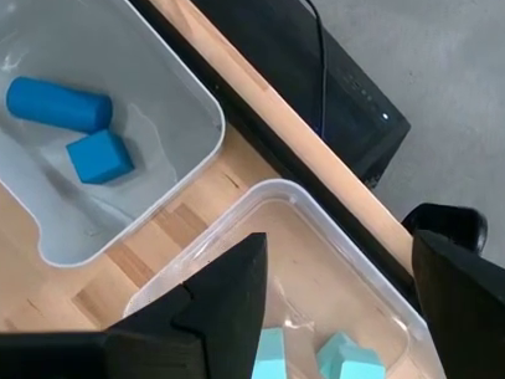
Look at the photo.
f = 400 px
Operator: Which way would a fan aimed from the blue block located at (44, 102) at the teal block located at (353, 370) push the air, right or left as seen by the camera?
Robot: Right.
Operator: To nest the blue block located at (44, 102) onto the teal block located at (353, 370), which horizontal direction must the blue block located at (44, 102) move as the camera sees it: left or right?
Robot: Right.
